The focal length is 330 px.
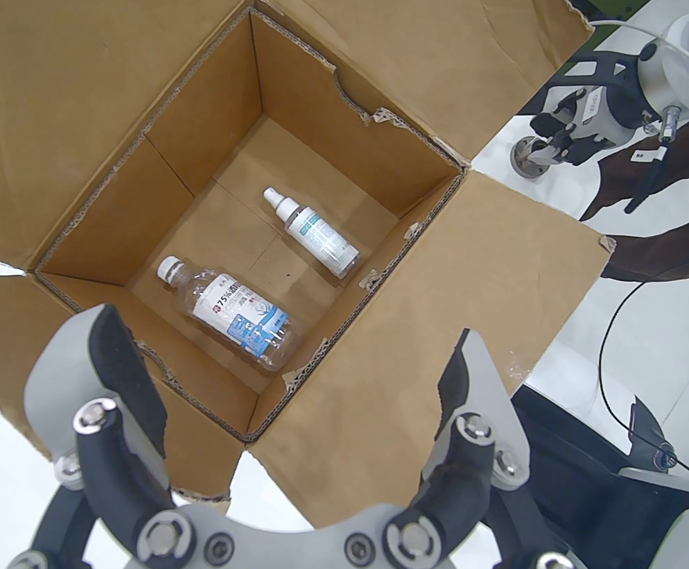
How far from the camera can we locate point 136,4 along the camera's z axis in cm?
21.5

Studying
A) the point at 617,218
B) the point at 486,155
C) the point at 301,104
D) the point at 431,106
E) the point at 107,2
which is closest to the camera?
the point at 107,2

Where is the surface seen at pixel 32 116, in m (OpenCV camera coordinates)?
(-0.208, -0.116, 0.193)

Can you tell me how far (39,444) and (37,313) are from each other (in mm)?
114

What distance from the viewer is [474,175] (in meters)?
0.30

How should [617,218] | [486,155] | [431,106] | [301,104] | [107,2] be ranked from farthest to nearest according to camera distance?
[617,218] > [486,155] > [301,104] > [431,106] > [107,2]

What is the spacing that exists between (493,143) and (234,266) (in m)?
0.39

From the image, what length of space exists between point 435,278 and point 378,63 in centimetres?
18.2

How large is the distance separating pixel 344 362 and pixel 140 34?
28.7 centimetres

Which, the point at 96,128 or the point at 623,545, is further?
the point at 623,545

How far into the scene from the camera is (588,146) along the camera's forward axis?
38.8 cm

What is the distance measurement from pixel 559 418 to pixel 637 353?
692 millimetres

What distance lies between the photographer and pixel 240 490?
1.284 feet

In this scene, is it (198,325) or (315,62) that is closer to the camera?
(315,62)

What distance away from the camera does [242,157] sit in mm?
424

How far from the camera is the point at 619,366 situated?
1198 mm

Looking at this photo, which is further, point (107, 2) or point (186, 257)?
point (186, 257)

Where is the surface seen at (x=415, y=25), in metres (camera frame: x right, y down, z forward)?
(0.054, -0.197, 0.270)

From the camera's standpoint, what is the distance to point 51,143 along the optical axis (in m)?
0.21

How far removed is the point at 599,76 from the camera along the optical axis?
0.33 meters

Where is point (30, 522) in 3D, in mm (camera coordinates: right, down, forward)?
(-416, 317, 335)

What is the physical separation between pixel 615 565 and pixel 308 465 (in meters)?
0.71

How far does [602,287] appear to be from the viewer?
48.47 inches
